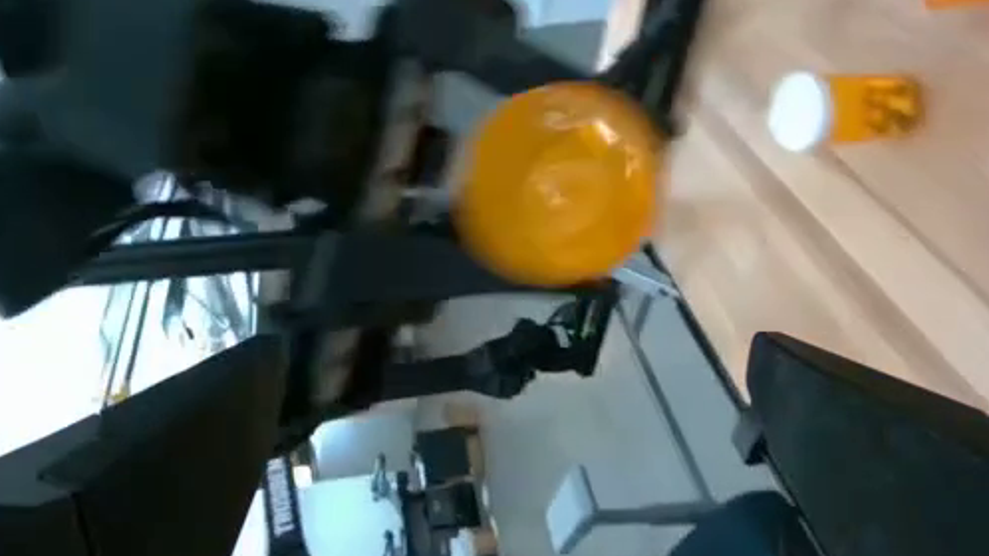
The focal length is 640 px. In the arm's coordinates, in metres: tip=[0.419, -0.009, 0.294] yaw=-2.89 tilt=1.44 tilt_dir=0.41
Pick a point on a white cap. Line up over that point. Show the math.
White cap: at (799, 118)
Going straight down, the gripper lands: right of the image
Offset right in the image ≈ -0.243 m
Offset up in the image ≈ -0.045 m
Image right, in the arm's axes = (cos(yaw), sin(yaw)) = (cos(-2.89), sin(-2.89)) = (-0.969, -0.249)
Image up, in the arm's axes = (-sin(yaw), cos(yaw)) = (0.249, -0.969)
Move = offset right × image right + offset up × image up = -0.243 × (-0.969, -0.249) + (-0.045) × (0.249, -0.969) = (0.224, 0.104) m
New position = tip + move = (0.419, -0.009) + (0.224, 0.104) = (0.643, 0.095) m
Length of the move = √(0.224² + 0.104²) = 0.247 m
Lined up already (within 0.02 m)? 0.247 ≥ 0.02, so no
